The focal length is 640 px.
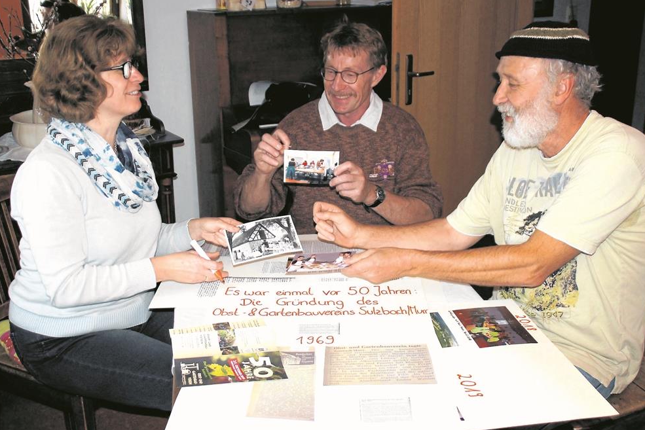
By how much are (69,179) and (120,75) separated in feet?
1.23

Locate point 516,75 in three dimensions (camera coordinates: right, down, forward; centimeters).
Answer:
(54, -39, 177)

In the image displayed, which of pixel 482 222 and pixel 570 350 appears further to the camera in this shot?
pixel 482 222

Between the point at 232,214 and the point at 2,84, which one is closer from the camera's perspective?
the point at 2,84

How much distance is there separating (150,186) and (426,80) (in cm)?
205

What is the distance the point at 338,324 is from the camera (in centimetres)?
154

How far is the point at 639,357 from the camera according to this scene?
1.75 m

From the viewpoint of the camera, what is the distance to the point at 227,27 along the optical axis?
11.0 feet

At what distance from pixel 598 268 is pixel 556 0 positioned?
13.4ft

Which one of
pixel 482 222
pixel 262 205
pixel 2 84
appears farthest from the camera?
pixel 2 84

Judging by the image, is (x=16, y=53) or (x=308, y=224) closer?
(x=308, y=224)

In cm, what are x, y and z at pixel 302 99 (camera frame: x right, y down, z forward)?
(-11, -61, 336)

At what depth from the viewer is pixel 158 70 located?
141 inches

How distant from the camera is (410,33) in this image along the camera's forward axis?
11.2ft

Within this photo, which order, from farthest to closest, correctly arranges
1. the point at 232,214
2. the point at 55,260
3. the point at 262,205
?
the point at 232,214, the point at 262,205, the point at 55,260

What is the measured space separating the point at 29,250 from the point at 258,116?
1620mm

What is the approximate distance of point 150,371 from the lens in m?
1.72

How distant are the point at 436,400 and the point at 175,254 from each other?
89 cm

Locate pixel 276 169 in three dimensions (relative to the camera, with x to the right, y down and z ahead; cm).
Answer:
(-17, -17, 237)

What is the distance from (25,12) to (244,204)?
1.54m

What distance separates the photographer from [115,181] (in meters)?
1.87

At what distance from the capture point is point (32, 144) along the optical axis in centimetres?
279

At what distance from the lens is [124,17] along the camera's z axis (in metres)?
3.34
